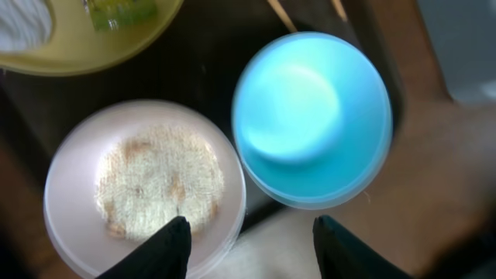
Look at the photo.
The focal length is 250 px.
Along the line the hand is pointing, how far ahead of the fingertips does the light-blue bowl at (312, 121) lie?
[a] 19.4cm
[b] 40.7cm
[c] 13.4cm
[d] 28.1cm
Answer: [c]
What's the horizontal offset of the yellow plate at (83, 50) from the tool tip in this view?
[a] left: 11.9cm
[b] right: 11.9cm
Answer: [a]
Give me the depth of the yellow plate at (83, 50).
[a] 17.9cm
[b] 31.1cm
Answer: [a]
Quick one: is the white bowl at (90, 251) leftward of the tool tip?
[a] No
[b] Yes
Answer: [b]
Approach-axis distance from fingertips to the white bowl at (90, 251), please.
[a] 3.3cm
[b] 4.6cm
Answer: [b]
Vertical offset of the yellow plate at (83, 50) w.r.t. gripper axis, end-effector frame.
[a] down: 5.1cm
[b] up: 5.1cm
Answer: [b]
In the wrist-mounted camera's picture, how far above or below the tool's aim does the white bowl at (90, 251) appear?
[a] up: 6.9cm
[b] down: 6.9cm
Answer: [b]
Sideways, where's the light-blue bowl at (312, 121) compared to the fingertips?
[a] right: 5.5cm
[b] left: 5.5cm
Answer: [a]
